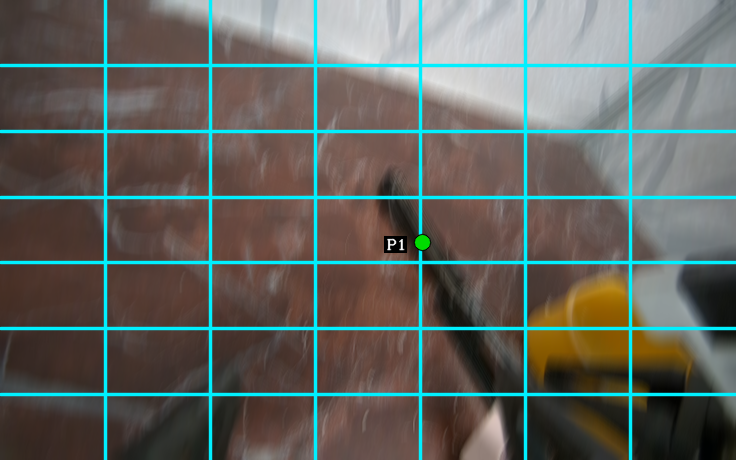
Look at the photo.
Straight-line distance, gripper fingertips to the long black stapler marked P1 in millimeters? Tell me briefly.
About 185 millimetres.
